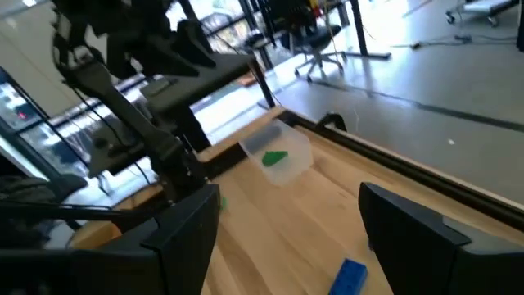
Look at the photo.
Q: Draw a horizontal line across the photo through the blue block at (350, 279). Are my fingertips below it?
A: no
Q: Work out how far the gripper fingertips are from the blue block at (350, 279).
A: 33.1 cm
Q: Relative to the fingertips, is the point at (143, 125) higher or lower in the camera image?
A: higher
